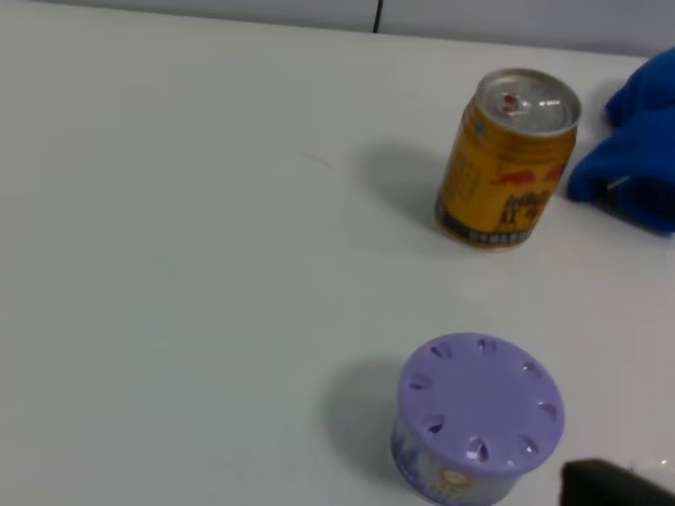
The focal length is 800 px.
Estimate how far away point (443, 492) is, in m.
0.393
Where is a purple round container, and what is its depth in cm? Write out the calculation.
Position in the image: (477, 418)
Endpoints: (406, 480), (530, 355)
Span in the image = sqrt((530 - 406)^2 + (480 - 355)^2) = 176 px
Real span: about 8.7 cm
Distance from the camera = focal length * real span / span in the image = 800 * 8.7 / 176 = 39.5 cm
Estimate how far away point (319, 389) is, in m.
0.442
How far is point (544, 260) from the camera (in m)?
0.526
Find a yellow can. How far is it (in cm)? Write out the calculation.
Position in the image: (506, 159)
Endpoints: (480, 244), (538, 71)
Span in the image = sqrt((538 - 480)^2 + (244 - 71)^2) = 182 px
Real span: about 10.9 cm
Distance from the camera = focal length * real span / span in the image = 800 * 10.9 / 182 = 47.9 cm
